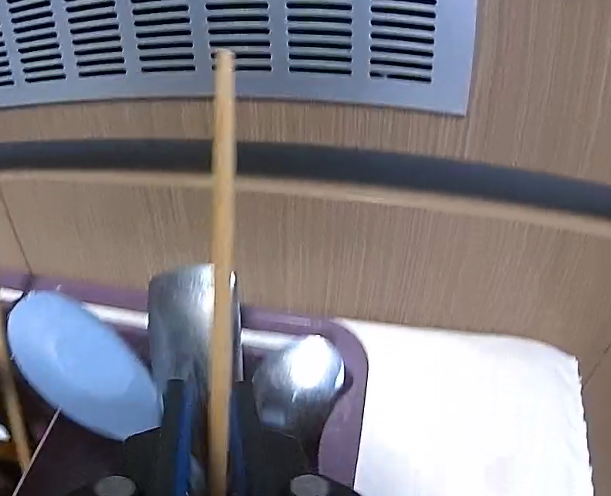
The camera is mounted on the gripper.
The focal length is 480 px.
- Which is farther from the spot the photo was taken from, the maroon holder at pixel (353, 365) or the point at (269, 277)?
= point at (269, 277)
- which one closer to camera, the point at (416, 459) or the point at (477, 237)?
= point at (416, 459)
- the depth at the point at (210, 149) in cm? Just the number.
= 25
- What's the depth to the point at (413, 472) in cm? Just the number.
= 22
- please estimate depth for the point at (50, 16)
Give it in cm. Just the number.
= 20
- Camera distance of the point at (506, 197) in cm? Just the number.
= 25
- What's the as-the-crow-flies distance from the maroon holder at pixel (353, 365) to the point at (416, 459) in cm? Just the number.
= 11
